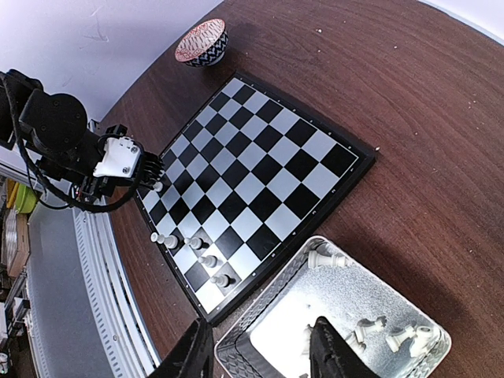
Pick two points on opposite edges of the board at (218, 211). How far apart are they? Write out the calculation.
Physical size ≈ 27.5 cm
Endpoints: (170, 266), (308, 113)
Size in the image = √((308 − 170)² + (266 − 113)²) = 206 px
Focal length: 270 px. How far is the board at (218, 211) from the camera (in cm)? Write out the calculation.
Depth = focal length × physical size ÷ size in the image = 270 × 27.5 ÷ 206 = 36.0 cm
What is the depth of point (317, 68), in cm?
37.2
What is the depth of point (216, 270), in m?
0.312
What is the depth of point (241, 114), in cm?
38.2
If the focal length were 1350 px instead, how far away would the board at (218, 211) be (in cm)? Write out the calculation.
Depth = focal length × physical size ÷ size in the image = 1350 × 27.5 ÷ 206 = 180.2 cm
